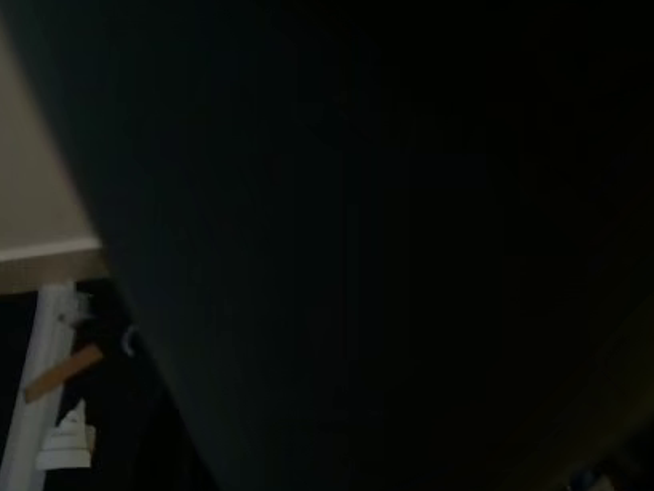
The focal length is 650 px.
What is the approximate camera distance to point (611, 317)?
0.045m

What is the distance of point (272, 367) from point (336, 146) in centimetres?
1.8

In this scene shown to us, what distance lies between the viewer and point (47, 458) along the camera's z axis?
828 millimetres

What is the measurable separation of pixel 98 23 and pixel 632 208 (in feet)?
0.116

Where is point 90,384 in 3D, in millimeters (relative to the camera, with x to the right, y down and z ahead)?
(-330, 194, 884)

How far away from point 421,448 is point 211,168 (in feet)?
0.088

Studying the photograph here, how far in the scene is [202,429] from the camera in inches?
2.42

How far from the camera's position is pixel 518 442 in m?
0.051

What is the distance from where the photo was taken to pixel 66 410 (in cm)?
86.6

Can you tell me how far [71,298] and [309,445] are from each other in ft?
3.256

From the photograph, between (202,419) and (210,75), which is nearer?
(210,75)

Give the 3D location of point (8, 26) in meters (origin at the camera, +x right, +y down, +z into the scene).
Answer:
(-0.021, -0.015, 0.042)

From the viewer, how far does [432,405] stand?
48 millimetres

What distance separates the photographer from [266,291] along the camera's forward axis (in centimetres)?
4.5

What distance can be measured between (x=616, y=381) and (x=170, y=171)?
3.6 centimetres

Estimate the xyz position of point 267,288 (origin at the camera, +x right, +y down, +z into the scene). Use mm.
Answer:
(-4, 3, 45)

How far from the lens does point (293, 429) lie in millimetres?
52

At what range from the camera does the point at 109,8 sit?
0.038 meters

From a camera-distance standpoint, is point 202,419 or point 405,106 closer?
point 405,106
